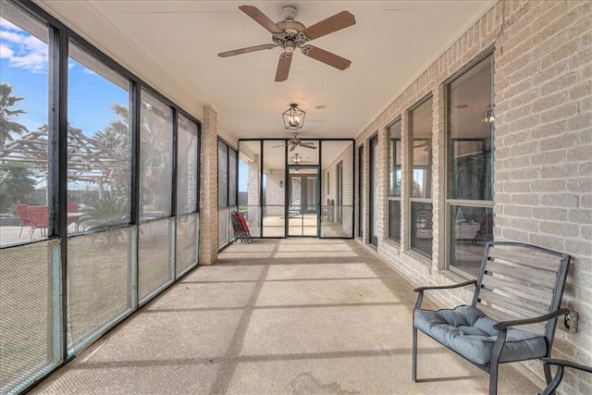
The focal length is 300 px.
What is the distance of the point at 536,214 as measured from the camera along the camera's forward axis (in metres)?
2.01

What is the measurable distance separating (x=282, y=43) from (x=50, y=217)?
2166 millimetres

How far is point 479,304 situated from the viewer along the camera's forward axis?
2188 millimetres

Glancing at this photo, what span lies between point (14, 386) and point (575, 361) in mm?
3280

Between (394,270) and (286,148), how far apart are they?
458 cm

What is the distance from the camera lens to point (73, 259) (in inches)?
89.3

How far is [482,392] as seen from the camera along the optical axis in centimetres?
188

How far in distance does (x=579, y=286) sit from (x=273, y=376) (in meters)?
1.91

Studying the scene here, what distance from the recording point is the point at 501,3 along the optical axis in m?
2.33

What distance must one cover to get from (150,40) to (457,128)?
3257 mm

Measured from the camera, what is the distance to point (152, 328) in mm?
2775

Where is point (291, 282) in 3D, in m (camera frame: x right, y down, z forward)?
(-0.06, 1.16, 4.15)

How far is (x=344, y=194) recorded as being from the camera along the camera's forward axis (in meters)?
9.44

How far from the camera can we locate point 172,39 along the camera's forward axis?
2.97 metres

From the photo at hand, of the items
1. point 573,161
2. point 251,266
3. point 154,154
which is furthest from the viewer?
point 251,266

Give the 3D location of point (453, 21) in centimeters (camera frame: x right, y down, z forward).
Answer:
(140, -156, 270)

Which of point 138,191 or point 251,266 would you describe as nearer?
point 138,191

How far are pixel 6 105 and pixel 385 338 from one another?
312 centimetres

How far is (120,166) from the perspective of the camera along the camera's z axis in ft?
9.68

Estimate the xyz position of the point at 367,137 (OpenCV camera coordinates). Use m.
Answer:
(1.56, -1.31, 6.65)

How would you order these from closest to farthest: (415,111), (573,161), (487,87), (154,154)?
(573,161) → (487,87) → (154,154) → (415,111)

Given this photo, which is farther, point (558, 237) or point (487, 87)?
point (487, 87)
